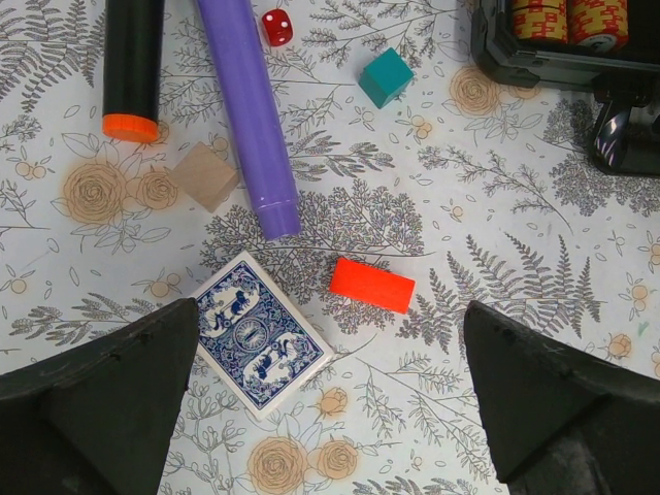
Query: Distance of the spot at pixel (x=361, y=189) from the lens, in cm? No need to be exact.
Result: Looks like 32 cm.
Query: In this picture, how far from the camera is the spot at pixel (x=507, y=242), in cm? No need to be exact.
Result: Its depth is about 32 cm.
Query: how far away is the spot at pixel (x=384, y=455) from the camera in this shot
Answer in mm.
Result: Its depth is about 304 mm.
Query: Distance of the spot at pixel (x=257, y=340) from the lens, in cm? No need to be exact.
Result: Its depth is about 28 cm.
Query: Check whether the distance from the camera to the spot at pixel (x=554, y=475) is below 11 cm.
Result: Yes
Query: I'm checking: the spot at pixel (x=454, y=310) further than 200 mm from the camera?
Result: Yes
